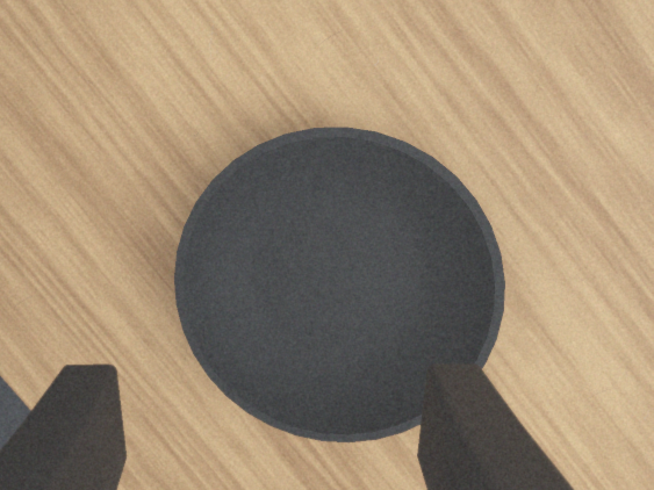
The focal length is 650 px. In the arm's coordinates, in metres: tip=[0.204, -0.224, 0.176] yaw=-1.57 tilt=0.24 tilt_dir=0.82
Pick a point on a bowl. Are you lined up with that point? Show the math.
Bowl: pixel (337, 281)
Spot straight below the gripper: (327, 263)
Offset right in the picture ≈ 0.003 m
Offset up in the picture ≈ -0.007 m
Picture right, in the arm's axes = (cos(yaw), sin(yaw)) = (cos(-1.57), sin(-1.57)) = (0.001, -1.000)
Picture up, in the arm's axes = (-sin(yaw), cos(yaw)) = (1.000, 0.001)
Move = offset right × picture right + offset up × picture up = 0.003 × (0.001, -1.000) + (-0.007) × (1.000, 0.001) = (-0.007, -0.003) m
Goal = tip + move = (0.204, -0.224) + (-0.007, -0.003) = (0.197, -0.227) m
Distance to move = √((-0.007)² + (-0.003)²) = 0.008 m
Lined up (within 0.02 m)? 0.008 < 0.02, so yes
